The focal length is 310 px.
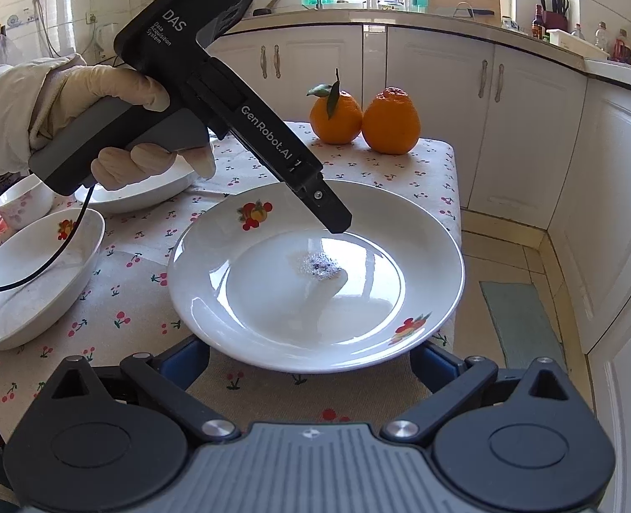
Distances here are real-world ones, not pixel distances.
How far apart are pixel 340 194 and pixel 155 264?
0.501 feet

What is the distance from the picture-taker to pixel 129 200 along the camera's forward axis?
258 millimetres

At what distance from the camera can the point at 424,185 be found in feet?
1.081

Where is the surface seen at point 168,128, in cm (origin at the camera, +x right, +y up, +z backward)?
(-7.9, 7.0, -14.5)

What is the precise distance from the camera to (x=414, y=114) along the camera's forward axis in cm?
36.6

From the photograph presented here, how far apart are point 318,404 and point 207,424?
9.5 centimetres

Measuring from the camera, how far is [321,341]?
0.147m

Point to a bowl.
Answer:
[36,280]

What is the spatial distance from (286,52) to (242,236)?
3.744 ft

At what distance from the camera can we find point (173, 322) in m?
0.180

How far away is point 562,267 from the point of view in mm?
858

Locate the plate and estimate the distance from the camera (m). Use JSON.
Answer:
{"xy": [279, 313], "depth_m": 0.160}

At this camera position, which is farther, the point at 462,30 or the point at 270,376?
the point at 462,30

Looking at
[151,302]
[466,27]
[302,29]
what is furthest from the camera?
[302,29]

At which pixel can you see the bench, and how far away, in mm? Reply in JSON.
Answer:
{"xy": [254, 382], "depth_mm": 149}

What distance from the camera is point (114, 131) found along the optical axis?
0.135m

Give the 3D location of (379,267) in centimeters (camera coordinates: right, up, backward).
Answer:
(3.8, -0.6, -18.4)

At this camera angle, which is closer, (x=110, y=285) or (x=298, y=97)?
(x=110, y=285)

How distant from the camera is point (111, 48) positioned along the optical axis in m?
1.245

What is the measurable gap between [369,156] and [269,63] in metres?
0.971
